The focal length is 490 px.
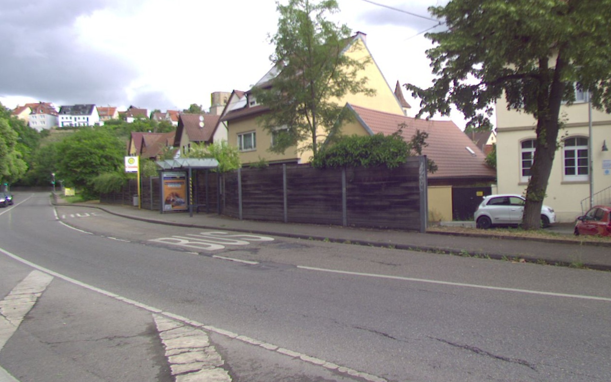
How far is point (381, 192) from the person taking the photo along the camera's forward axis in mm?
14133

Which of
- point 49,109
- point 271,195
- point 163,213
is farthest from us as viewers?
point 49,109

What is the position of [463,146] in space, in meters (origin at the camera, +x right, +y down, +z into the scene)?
(12.00, -3.28, 36.06)

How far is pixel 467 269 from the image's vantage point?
850 centimetres

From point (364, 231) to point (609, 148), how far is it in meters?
15.1

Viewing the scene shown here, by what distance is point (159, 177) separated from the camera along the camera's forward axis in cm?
3142

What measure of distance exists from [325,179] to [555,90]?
7844 mm

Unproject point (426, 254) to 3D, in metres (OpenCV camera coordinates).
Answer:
(2.59, 1.33, 10.23)

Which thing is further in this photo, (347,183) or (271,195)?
(271,195)

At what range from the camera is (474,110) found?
46.9 feet

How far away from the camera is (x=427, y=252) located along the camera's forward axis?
10.5 m

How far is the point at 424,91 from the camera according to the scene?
14917 millimetres

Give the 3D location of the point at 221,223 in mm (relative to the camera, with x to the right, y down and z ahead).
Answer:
(-3231, 1230, 19062)

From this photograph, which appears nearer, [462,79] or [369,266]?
[369,266]

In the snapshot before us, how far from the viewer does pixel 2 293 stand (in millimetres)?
7703

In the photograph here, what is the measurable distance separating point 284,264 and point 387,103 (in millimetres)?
31552

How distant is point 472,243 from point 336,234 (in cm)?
413

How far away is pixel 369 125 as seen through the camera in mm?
28625

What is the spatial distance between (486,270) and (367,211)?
6.48m

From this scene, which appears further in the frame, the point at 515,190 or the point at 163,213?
the point at 163,213

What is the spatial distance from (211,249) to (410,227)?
5.41 m

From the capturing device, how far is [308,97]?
663 inches

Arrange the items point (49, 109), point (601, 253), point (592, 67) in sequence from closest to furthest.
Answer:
point (601, 253) → point (592, 67) → point (49, 109)
